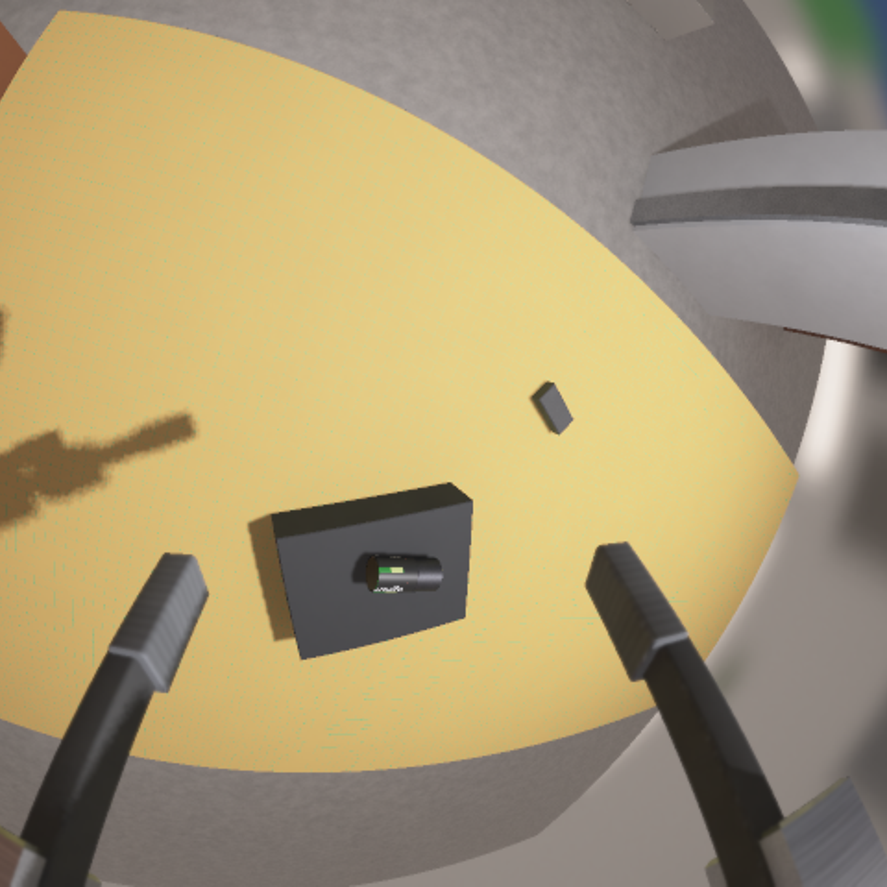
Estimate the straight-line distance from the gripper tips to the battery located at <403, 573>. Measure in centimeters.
20.2 centimeters
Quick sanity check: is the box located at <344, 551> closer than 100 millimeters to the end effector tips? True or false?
false
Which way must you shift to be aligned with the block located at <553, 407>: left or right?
right
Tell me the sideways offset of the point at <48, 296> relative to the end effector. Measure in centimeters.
22.7 centimeters left
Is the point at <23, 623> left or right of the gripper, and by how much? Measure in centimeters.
32.5 centimeters left
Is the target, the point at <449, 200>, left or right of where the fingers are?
right
